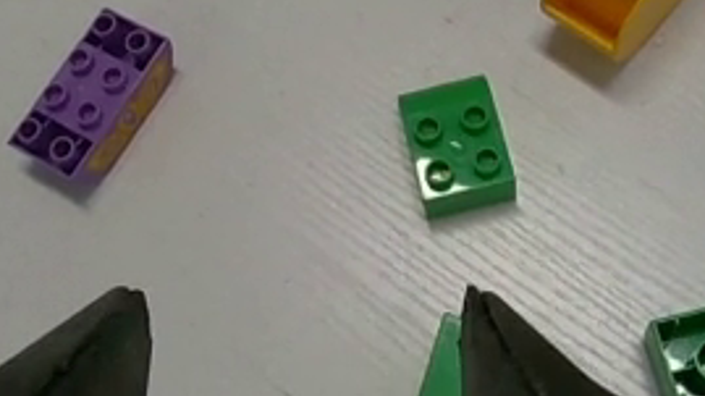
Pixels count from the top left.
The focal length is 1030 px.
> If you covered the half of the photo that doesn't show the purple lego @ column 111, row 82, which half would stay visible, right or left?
Left.
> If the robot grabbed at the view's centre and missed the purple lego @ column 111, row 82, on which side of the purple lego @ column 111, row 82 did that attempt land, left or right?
Right.
